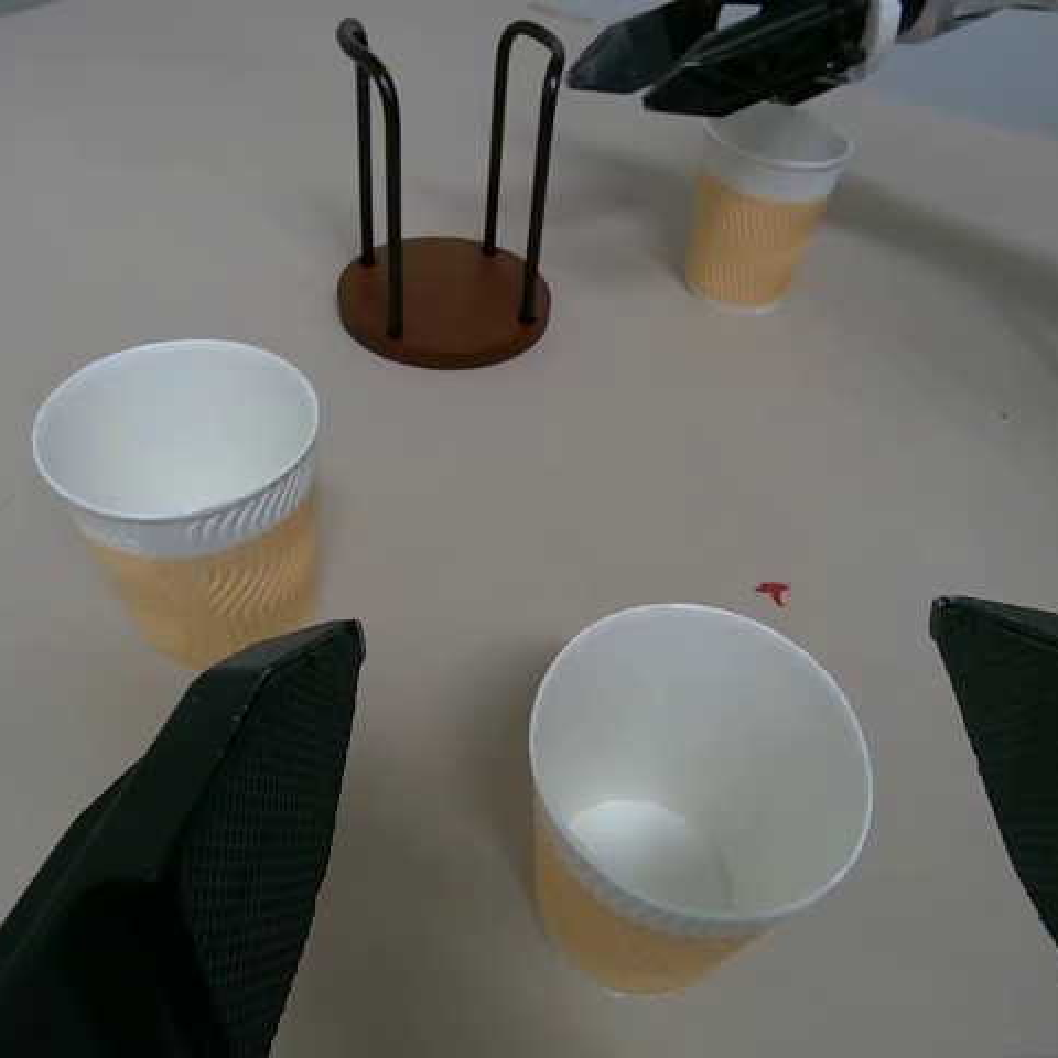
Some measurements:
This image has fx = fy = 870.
Would cropping away the right half of this picture keep the paper cup in view? No
Gust hitting the paper cup on its outward-facing side: would it move right or left in the photo? Left
